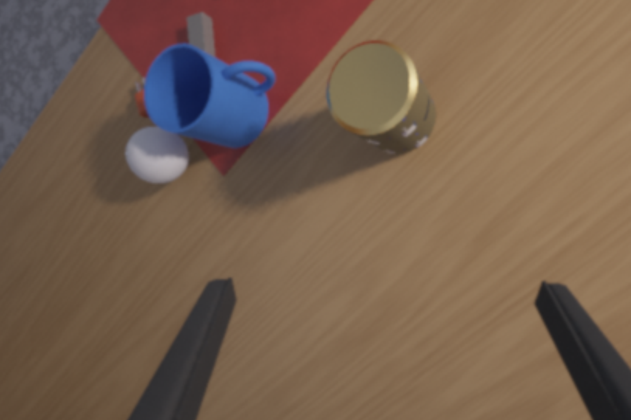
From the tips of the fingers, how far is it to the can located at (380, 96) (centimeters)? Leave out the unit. 21.6
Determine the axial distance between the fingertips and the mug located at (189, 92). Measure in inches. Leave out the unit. 14.4
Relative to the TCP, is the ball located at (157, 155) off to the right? nope
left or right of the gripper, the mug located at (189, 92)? left
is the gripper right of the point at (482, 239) nope
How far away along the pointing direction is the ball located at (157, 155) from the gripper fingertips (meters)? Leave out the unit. 0.318
